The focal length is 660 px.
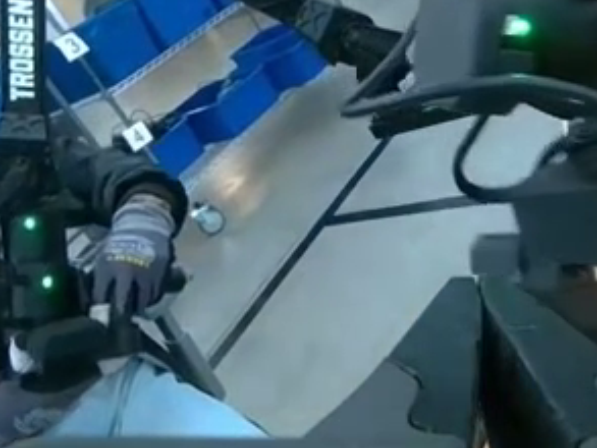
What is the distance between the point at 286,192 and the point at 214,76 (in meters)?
0.813

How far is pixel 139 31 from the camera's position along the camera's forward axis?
298.2 cm

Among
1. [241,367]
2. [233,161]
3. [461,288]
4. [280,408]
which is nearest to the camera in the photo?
[461,288]

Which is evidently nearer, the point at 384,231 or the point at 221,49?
the point at 384,231

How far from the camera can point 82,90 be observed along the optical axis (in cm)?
292.5

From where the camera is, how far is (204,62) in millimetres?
3483

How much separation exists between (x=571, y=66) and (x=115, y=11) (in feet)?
9.637

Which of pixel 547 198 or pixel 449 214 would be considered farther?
pixel 449 214

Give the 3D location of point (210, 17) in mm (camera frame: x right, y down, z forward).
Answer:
(-400, -973, 3165)

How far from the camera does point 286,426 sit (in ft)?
6.004

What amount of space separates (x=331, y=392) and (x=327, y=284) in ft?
1.759

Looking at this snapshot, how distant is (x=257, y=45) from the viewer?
354.4cm

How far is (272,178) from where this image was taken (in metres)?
3.425

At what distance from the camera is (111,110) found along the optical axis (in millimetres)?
3001

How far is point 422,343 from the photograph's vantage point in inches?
3.06

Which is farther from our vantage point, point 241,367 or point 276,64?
point 276,64

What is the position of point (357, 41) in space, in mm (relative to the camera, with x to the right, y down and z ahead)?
(62, -189, 678)

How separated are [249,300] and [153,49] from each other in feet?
4.106

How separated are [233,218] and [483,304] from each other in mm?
3174

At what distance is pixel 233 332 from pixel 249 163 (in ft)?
5.056

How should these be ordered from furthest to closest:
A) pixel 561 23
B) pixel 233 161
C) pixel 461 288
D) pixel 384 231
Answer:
pixel 233 161 > pixel 384 231 > pixel 561 23 > pixel 461 288

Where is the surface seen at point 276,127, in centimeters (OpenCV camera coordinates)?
(-11.2, -54.3, 375.1)

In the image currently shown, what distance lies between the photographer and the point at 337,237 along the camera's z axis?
2.537 meters
